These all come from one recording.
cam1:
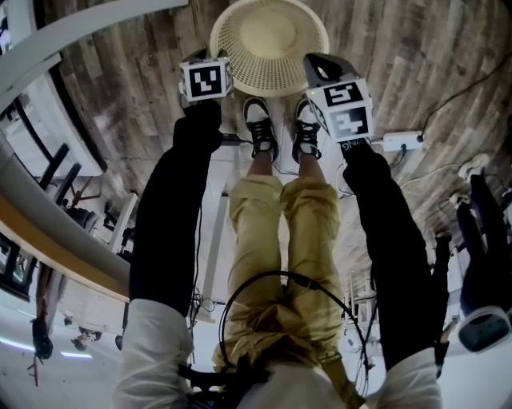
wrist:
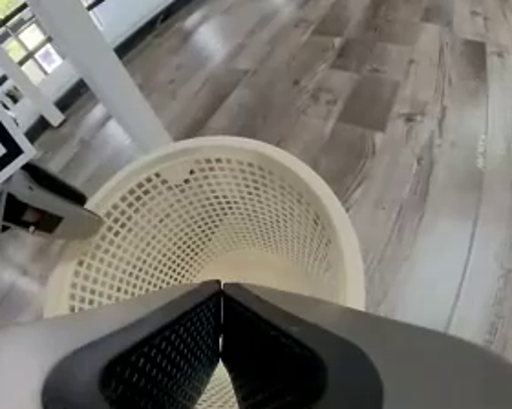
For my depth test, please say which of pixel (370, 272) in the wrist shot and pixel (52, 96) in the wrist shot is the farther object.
pixel (52, 96) in the wrist shot
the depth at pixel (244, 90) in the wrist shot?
684 millimeters
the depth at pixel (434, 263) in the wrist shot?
394 millimeters
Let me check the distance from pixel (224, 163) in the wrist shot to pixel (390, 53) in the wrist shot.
623 millimeters
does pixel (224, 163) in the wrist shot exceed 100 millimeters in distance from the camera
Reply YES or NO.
YES
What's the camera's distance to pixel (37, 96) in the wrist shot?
740 millimeters
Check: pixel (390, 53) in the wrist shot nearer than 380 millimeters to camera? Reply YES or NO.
NO
